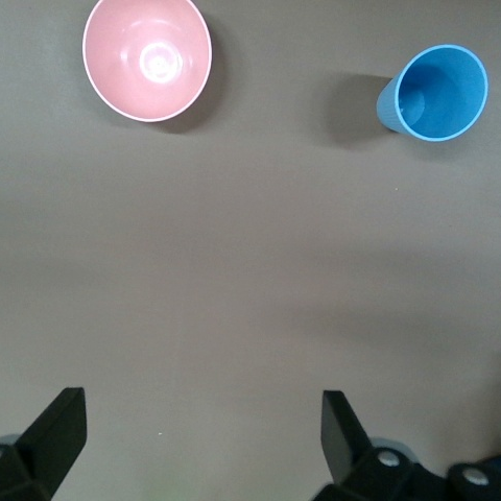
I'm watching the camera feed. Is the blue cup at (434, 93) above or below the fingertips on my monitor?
above
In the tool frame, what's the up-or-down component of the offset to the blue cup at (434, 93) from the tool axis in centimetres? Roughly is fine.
up 20
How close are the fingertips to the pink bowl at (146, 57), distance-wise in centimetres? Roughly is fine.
42
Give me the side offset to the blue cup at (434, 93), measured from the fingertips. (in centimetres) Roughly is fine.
right 23
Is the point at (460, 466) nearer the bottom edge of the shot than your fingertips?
yes
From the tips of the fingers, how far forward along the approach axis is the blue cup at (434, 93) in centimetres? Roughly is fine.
29
